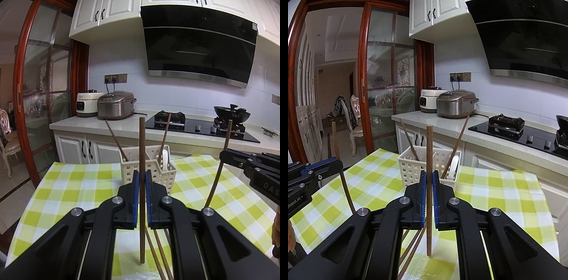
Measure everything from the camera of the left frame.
Question: Tell me how far into the scene the spot at pixel x=94, y=69 sits, measured from the camera. Answer in inches.
Answer: About 50.1 in.

Question: Distance of the checked tablecloth at x=74, y=187 relative to the wok at x=231, y=113, in inches?
Answer: About 37.2 in.

Question: Estimate the distance from the camera to the white slotted utensil basket at x=128, y=170. Answer in inches.
Answer: About 12.1 in.

Question: Which has the lower depth value, the checked tablecloth at x=74, y=187 or the wok at x=231, y=113?
Answer: The checked tablecloth.

